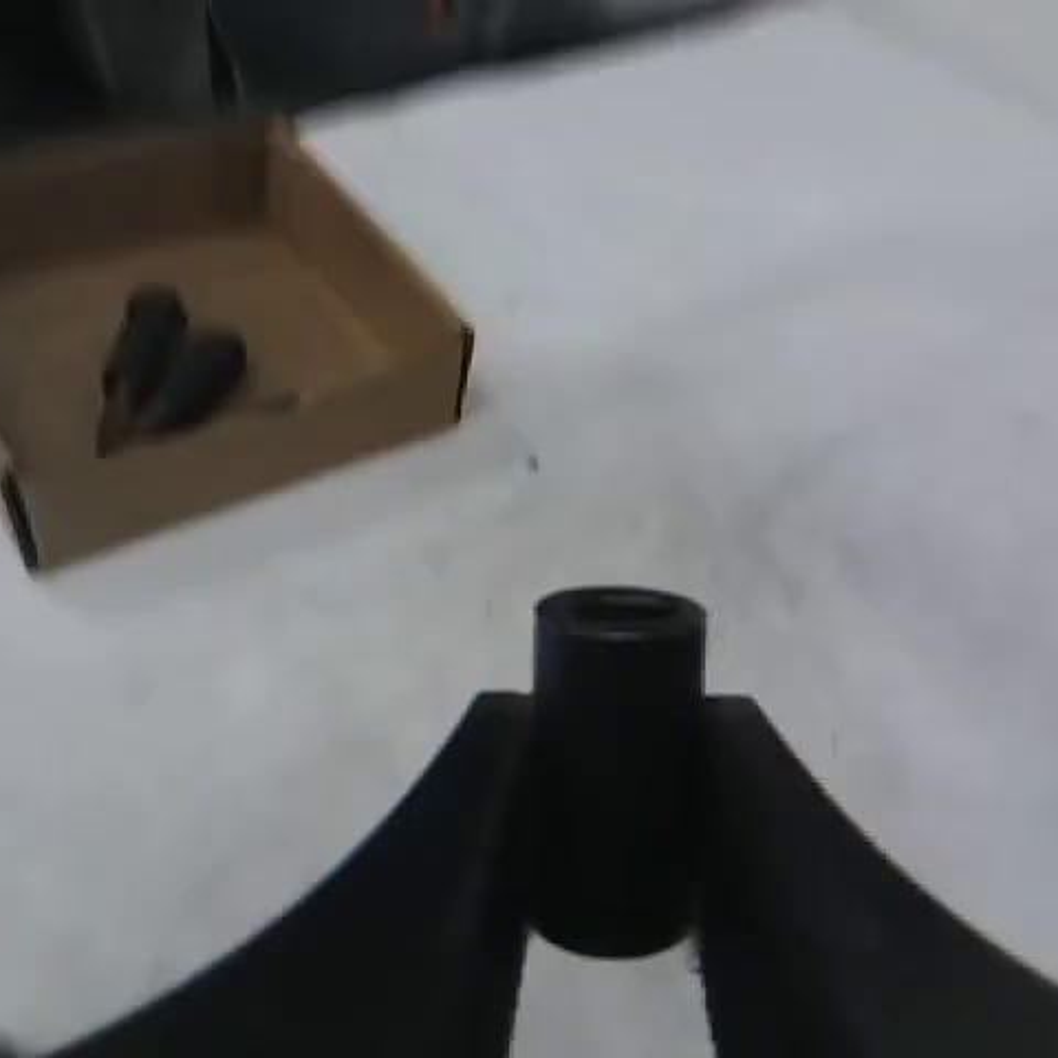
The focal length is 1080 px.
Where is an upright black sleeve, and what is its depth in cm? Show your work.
Location: (618, 772)
Opposite edges: (604, 958), (629, 586)
Apparent span = sqrt((629 - 604)**2 + (958 - 586)**2) = 373 px
True span ~ 3.7 cm
Distance from the camera = focal length * true span / apparent span = 1080 * 3.7 / 373 = 10.7 cm
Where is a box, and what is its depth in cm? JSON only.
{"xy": [336, 450], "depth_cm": 36.6}
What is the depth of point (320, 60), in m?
1.01
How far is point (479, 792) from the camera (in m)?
0.09
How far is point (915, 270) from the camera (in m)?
0.54
